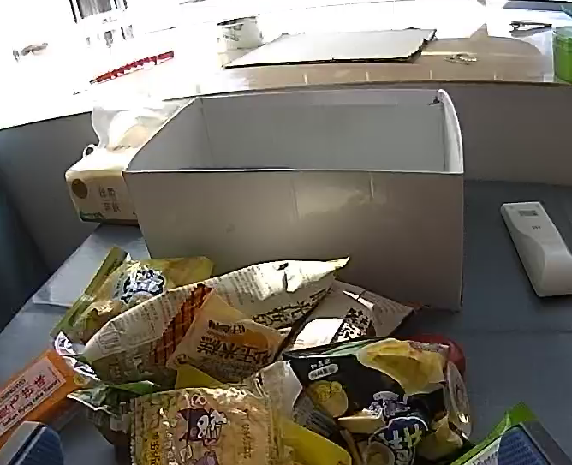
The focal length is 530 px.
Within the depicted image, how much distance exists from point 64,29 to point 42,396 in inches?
34.89

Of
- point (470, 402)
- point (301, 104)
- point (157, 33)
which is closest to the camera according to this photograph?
point (470, 402)

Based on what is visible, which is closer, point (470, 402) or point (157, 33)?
point (470, 402)

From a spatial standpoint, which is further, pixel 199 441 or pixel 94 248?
pixel 94 248

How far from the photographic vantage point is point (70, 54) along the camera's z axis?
98.2 centimetres

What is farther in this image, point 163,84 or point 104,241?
point 163,84

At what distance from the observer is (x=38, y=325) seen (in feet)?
1.533

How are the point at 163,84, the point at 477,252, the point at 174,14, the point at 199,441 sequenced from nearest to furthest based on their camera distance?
the point at 199,441 < the point at 477,252 < the point at 163,84 < the point at 174,14

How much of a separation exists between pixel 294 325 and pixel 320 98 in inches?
11.45

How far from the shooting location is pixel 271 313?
0.344 metres

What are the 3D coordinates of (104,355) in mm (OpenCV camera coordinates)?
(-108, 73, 297)

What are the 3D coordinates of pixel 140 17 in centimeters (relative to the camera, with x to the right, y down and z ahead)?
(-30.8, -46.6, 103.9)

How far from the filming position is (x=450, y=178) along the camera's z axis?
13.66 inches

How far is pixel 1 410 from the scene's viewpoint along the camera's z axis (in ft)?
1.122

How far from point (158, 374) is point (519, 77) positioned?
477mm

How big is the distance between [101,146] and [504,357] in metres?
0.519

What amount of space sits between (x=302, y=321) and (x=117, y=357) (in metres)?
0.124

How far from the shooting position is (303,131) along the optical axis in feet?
1.888

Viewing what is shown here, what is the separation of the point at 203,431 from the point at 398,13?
87.2 cm

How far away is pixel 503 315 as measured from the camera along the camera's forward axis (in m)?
0.385

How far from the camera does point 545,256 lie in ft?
1.308

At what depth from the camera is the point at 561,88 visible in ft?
1.642

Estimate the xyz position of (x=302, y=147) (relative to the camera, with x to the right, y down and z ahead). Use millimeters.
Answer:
(19, -95, 585)
